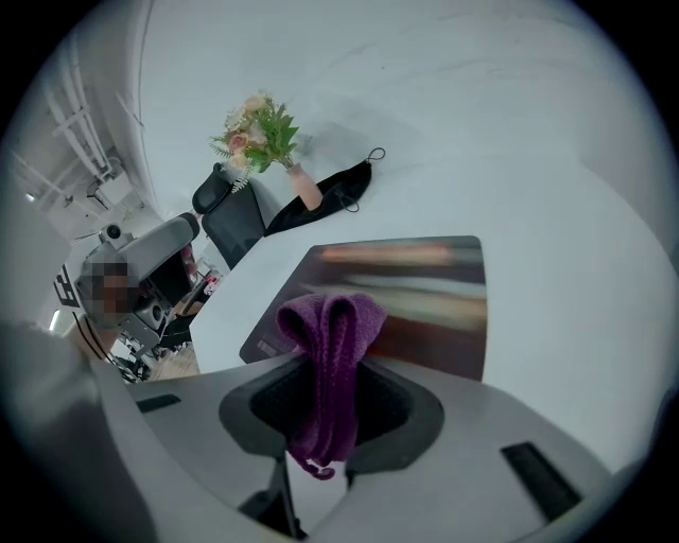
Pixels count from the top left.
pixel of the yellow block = no yellow block in this image
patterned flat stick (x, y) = not in this picture
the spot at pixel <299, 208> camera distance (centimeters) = 49.5
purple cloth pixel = <331, 356>
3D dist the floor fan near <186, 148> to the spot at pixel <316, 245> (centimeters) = can't see any floor fan
